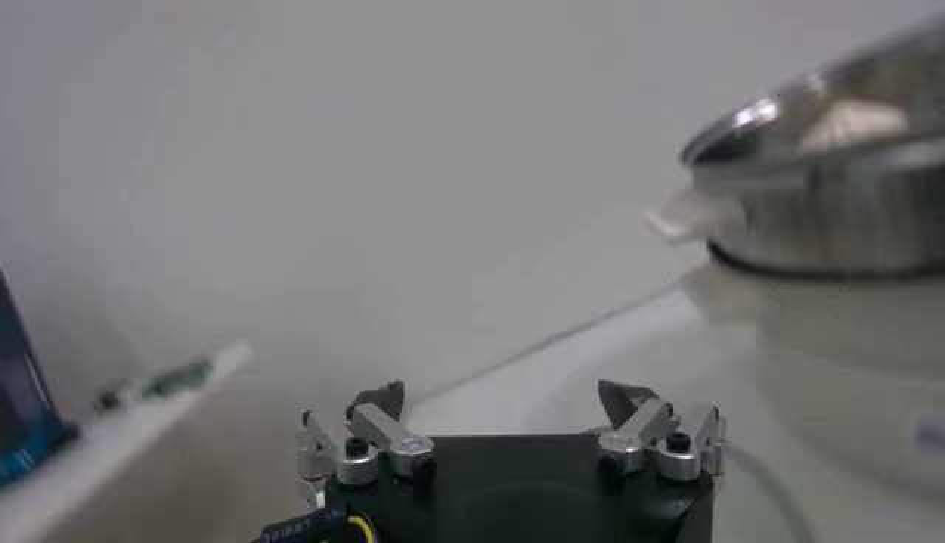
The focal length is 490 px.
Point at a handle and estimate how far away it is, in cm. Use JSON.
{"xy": [697, 214], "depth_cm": 29.9}
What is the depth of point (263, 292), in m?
0.679
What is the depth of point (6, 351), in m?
0.466
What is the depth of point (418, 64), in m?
0.608
